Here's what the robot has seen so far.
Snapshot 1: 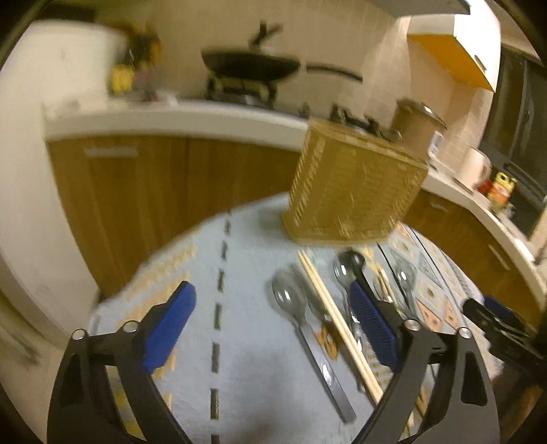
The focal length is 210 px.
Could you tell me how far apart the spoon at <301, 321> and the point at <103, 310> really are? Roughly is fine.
20cm.
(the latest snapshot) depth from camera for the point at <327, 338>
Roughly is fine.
18cm.
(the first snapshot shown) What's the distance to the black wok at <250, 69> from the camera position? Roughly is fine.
44cm.
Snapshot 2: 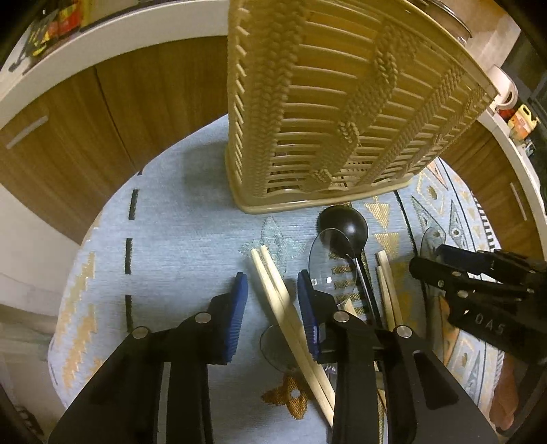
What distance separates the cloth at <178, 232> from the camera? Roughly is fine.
14cm.
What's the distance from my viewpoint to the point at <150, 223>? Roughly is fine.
14cm.
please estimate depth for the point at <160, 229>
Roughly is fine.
13cm.
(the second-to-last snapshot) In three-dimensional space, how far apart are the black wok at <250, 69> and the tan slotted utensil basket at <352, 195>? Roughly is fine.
46cm.
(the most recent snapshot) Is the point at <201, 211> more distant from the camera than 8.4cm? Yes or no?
Yes.
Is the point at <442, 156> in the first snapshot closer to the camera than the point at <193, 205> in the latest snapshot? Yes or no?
No.
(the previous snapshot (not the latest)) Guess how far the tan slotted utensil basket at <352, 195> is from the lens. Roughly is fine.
24cm.
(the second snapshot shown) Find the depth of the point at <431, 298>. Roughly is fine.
14cm.
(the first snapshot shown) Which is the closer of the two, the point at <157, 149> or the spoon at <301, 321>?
The spoon at <301, 321>.
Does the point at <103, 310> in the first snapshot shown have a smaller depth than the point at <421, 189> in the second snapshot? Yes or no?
Yes.
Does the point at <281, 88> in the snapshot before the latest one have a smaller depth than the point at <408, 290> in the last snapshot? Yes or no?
No.
